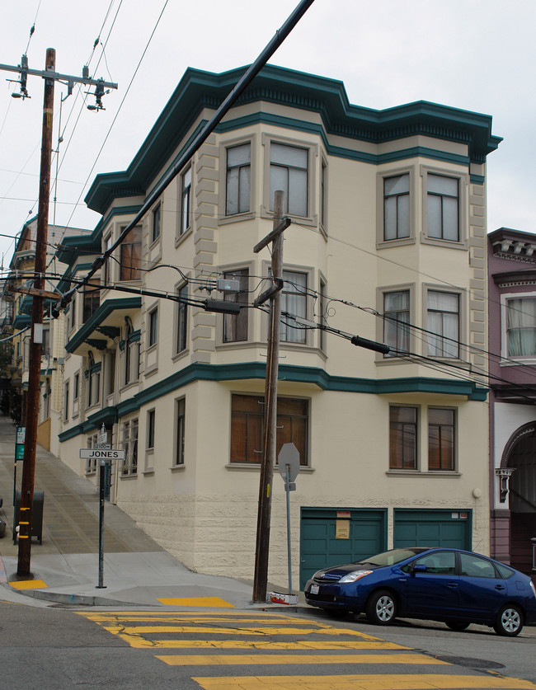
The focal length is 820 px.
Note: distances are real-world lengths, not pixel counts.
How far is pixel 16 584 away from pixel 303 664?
376 inches

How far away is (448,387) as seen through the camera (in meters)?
22.8

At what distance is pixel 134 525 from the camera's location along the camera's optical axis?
82.5 ft

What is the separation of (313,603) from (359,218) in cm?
1235

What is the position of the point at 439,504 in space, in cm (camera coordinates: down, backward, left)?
(446, -2298, -480)

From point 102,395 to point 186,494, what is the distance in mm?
13472

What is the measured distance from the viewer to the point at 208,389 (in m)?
21.0

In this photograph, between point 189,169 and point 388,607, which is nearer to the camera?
point 388,607

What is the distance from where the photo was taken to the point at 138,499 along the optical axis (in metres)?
25.7

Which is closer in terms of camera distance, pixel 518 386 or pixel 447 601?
pixel 447 601

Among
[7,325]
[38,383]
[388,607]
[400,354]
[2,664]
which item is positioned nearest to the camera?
[2,664]

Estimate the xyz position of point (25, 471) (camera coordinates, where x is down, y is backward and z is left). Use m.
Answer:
(2.83, -18.50, 5.43)

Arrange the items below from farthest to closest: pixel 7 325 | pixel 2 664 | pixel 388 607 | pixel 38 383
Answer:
pixel 7 325 > pixel 38 383 > pixel 388 607 > pixel 2 664

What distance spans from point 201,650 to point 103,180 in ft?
71.6

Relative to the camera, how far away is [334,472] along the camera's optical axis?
22094 mm

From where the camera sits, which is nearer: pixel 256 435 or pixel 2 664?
pixel 2 664

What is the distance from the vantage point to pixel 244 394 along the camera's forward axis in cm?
2145

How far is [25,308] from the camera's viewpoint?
48094 millimetres

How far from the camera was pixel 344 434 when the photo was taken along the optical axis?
882 inches

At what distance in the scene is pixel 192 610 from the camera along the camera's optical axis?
48.7 feet

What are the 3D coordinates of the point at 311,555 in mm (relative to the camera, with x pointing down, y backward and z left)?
(5522, -21641, -1137)

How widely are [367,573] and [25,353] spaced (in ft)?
153

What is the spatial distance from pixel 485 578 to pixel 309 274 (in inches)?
370
